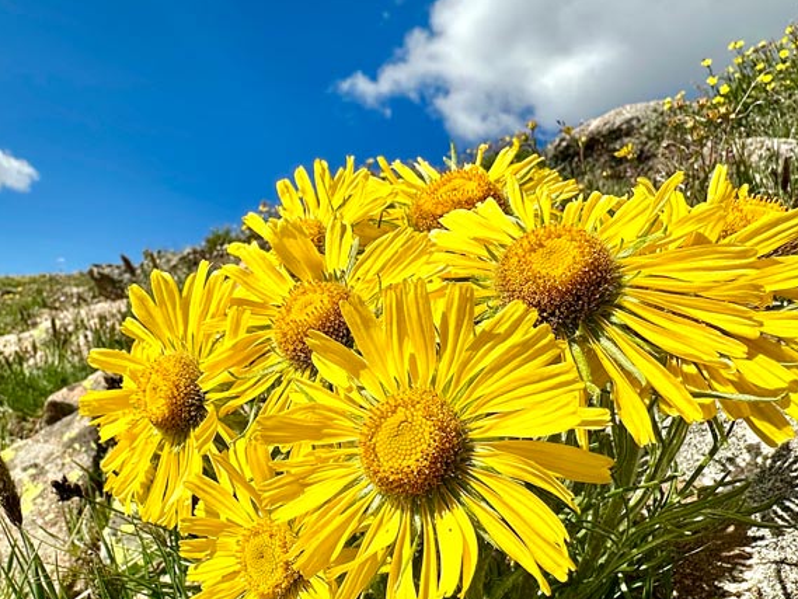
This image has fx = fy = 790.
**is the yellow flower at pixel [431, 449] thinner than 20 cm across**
Yep

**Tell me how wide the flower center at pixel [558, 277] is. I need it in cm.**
3 cm

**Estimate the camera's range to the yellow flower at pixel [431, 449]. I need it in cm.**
17 cm

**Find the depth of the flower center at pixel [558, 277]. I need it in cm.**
18 cm

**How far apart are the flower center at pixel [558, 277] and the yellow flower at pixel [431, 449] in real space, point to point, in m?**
0.05 m

